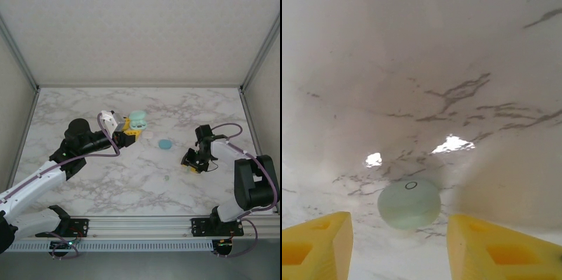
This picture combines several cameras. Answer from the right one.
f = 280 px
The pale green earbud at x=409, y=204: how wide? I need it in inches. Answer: 0.9 inches.
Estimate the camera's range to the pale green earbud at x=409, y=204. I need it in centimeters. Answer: 9.3 centimeters.
